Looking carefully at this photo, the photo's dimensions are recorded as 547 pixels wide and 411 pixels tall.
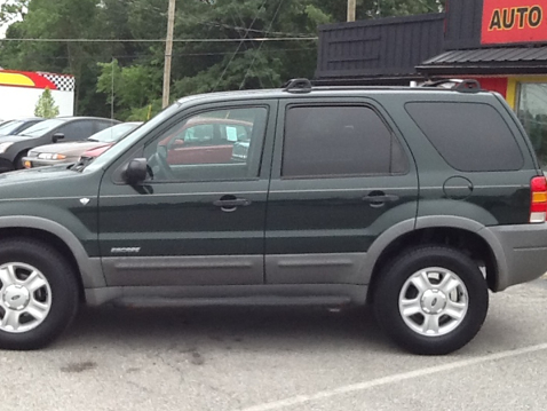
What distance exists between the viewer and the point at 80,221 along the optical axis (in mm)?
5669

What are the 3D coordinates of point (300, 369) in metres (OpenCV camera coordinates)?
(0.18, 1.07, 5.54)

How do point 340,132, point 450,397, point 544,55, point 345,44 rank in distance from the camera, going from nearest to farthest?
point 450,397
point 340,132
point 544,55
point 345,44

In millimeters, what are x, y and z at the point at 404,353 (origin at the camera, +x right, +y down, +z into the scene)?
(923, 1040, 5989)

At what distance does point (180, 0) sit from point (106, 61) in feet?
64.3

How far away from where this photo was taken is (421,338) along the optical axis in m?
5.89

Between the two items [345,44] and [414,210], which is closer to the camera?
[414,210]

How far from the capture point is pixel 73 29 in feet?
260

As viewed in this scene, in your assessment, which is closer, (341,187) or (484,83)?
(341,187)

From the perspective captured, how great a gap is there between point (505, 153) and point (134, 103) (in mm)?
64637

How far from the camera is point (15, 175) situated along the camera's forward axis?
609 cm

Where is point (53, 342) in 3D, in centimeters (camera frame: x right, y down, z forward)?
(-153, 95, 582)

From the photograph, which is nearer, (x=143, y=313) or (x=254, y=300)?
(x=254, y=300)

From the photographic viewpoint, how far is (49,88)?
5171cm

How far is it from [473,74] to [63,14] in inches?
2846

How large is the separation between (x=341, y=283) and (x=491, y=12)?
26.2 feet

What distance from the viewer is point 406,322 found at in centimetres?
589

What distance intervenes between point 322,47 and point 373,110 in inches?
467

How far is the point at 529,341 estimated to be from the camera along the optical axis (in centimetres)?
639

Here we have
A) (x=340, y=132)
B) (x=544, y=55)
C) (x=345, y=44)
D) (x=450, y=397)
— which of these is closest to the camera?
(x=450, y=397)

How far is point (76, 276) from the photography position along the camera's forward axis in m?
5.78

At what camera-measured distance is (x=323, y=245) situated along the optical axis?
5812mm

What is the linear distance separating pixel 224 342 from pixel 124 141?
162cm
